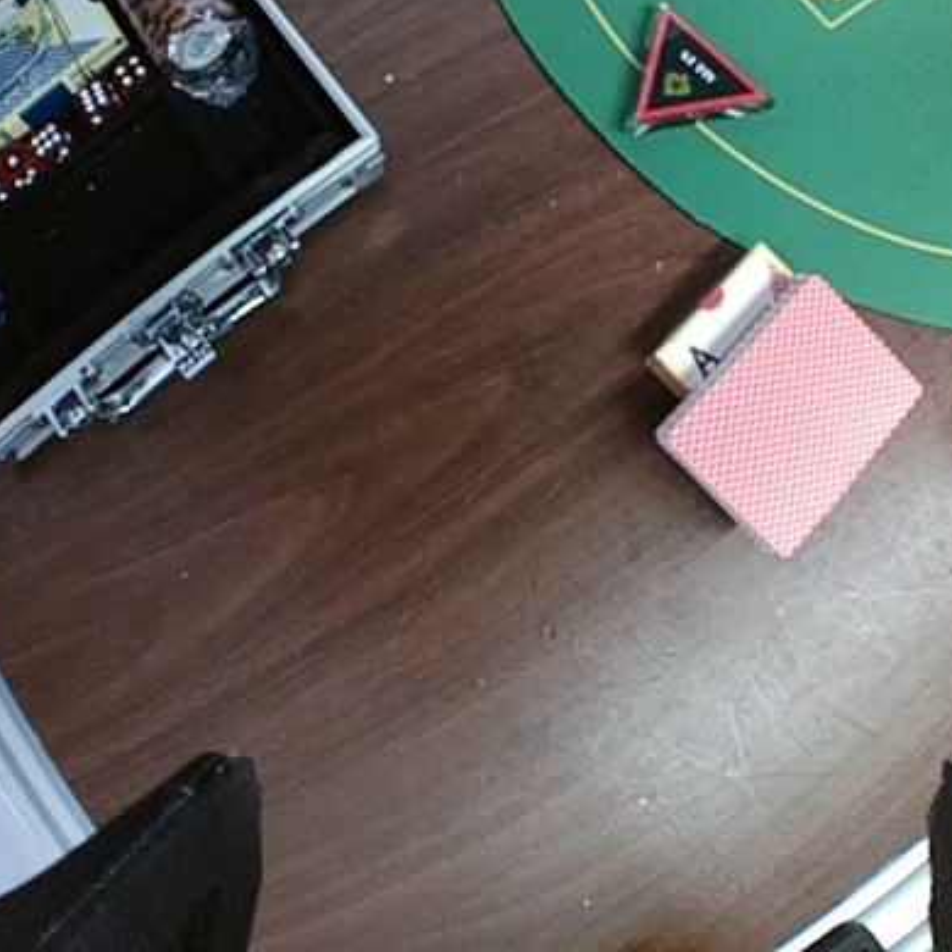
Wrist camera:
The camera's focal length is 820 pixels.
For alignment with the case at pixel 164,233, the direction of travel is left.
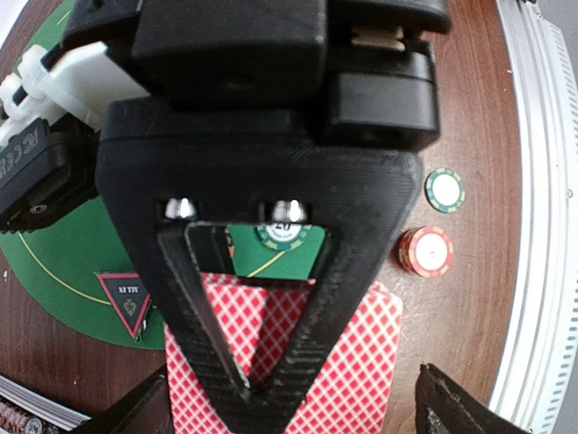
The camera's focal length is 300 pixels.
For alignment with the green chip at pixel 444,184, the direction of travel is right.
